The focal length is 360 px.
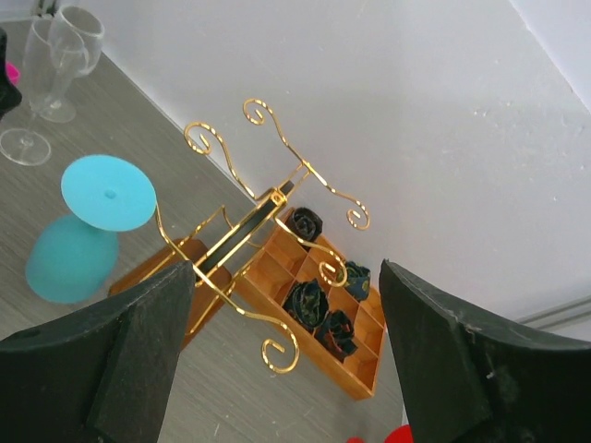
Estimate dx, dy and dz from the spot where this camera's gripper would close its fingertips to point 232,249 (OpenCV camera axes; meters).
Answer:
(-0.055, 0.006, 0.207)

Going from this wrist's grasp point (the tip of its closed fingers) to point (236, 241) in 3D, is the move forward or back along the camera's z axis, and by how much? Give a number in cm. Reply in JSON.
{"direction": "forward", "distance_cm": 21.2}

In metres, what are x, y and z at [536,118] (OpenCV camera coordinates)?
(0.401, -0.175, 0.587)

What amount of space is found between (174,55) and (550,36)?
657 mm

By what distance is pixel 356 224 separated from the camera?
2.625ft

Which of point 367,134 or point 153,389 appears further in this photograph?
point 367,134

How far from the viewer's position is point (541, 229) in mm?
677

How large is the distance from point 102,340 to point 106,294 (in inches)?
19.58

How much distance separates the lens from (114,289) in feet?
1.719

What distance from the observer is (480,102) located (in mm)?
604

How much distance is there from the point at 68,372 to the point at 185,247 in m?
0.586

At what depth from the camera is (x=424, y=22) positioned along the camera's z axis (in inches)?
22.52

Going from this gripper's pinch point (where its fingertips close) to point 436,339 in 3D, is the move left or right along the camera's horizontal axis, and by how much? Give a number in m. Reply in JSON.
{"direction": "right", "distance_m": 0.040}

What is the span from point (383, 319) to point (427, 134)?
435 mm

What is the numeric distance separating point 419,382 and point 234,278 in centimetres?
57.4

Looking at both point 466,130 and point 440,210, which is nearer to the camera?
point 466,130

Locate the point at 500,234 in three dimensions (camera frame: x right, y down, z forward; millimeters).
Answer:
(413, 18, 711)

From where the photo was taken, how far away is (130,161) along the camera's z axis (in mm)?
664

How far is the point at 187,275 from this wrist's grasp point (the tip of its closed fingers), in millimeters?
39

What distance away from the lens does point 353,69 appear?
2.111ft

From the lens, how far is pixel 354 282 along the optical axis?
2.614ft

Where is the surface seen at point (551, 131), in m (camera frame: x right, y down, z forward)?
(0.429, -0.155, 0.589)

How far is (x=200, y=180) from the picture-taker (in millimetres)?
759

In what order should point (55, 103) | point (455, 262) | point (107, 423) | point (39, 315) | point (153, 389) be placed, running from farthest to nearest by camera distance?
1. point (455, 262)
2. point (55, 103)
3. point (39, 315)
4. point (153, 389)
5. point (107, 423)

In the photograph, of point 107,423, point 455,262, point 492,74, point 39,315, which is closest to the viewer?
point 107,423

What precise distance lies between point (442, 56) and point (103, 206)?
1.841 ft

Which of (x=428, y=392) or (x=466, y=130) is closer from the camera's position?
(x=428, y=392)
